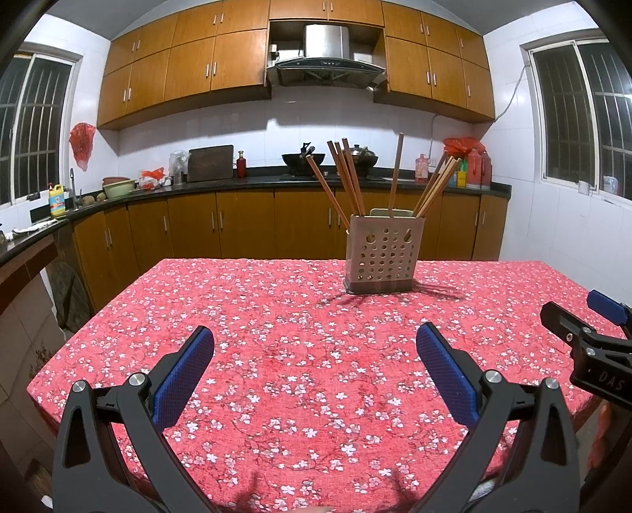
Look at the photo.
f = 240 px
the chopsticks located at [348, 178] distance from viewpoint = 0.35 m
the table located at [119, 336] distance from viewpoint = 0.27 m
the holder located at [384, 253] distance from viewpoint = 0.41 m
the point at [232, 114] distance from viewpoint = 1.76 m
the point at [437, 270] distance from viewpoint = 0.54 m
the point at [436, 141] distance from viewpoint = 1.94 m
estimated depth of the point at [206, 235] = 1.52 m
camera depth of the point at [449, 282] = 0.47 m
